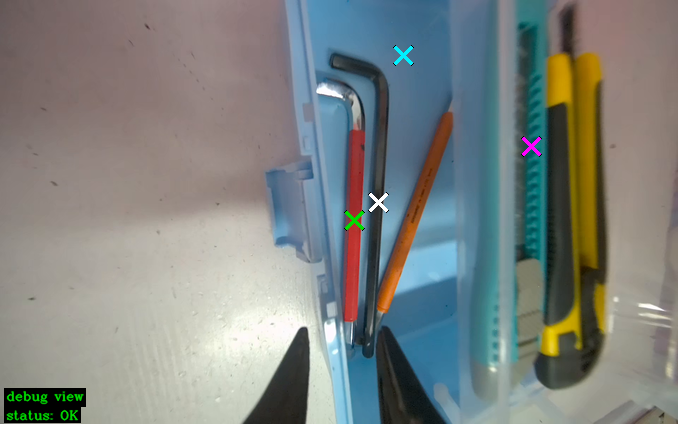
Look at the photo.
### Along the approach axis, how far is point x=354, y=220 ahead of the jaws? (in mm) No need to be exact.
90 mm.

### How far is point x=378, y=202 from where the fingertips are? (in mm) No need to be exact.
107 mm.

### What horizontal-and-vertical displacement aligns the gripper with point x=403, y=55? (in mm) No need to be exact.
Right by 49 mm, up by 104 mm.

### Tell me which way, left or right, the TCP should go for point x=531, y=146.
Right.

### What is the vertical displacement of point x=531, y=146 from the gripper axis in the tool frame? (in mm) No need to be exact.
Up by 65 mm.

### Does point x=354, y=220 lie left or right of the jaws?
Right.

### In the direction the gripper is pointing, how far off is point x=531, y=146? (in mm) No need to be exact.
34 mm.

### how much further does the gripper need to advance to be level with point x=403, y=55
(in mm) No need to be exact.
144 mm.

